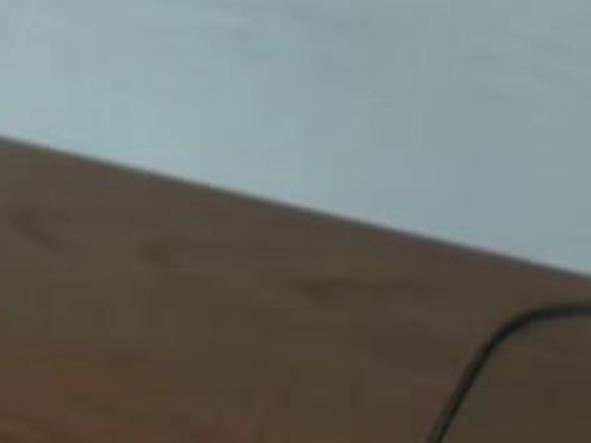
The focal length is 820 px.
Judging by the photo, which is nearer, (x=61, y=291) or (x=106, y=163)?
(x=61, y=291)

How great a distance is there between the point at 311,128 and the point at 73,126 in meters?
0.186

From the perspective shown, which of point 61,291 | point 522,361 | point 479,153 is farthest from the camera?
point 479,153

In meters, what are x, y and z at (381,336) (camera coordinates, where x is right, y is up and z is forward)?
(0.053, -0.070, 0.486)

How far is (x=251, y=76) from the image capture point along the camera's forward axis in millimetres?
600

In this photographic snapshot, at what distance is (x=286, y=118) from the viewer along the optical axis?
1.987 feet

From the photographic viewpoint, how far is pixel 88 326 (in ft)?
1.568

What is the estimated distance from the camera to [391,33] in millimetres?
557

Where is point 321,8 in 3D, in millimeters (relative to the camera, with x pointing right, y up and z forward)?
(21, 143, 565)

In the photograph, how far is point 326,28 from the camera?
57.0 centimetres

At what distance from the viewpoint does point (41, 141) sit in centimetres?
67.6

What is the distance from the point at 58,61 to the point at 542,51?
35.1 centimetres

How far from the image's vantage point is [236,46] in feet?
1.952

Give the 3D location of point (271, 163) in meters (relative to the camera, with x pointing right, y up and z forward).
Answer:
(-0.014, 0.042, 0.624)

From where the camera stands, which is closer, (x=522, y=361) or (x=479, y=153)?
(x=522, y=361)

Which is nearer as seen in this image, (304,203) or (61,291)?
(61,291)

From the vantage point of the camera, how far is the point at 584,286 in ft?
1.831

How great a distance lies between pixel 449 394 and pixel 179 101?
31.0 centimetres

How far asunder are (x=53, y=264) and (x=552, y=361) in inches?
12.34

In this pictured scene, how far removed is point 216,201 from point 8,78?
7.07 inches

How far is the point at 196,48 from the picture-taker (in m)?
0.605

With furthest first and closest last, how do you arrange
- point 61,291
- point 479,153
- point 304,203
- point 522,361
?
1. point 304,203
2. point 479,153
3. point 61,291
4. point 522,361

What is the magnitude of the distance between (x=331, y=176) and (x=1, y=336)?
0.254 meters
